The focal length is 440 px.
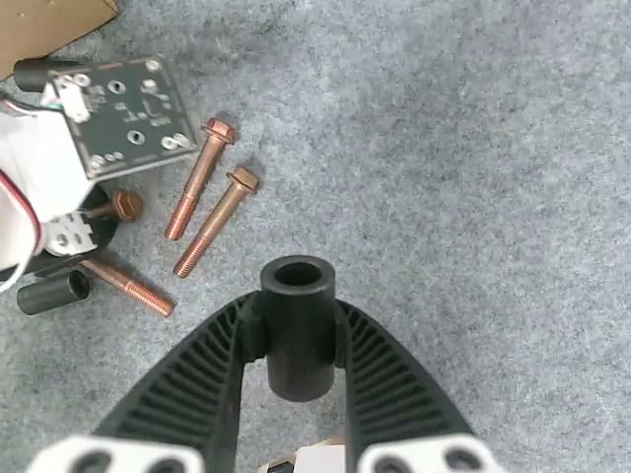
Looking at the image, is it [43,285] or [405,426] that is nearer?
[405,426]

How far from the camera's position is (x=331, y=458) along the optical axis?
0.23 meters

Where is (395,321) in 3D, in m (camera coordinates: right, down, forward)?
(0.042, 0.051, 0.265)

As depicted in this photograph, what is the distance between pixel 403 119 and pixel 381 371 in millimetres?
195

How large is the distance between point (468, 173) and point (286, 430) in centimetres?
18.7

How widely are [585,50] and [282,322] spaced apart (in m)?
0.25

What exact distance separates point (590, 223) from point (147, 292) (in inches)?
10.35

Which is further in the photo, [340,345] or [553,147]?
[553,147]

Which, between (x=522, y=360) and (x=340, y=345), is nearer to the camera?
(x=340, y=345)

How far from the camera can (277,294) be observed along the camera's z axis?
113 millimetres

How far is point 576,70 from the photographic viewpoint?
259 mm

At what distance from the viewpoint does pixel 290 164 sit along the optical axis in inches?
10.48

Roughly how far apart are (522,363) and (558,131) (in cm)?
13.7

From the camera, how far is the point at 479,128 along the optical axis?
0.26m

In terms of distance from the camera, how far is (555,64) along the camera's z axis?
259 millimetres

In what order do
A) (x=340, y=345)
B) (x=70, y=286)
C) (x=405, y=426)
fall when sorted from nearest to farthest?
(x=405, y=426), (x=340, y=345), (x=70, y=286)

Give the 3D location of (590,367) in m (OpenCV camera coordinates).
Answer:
(0.154, 0.076, 0.260)

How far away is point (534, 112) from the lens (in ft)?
0.85

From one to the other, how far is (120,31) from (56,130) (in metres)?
0.14

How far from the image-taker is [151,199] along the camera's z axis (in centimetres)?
27.0

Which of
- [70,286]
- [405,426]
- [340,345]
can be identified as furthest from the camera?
[70,286]

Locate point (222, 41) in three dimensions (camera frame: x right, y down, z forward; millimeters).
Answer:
(-62, -117, 267)

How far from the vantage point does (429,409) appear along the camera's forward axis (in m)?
0.09
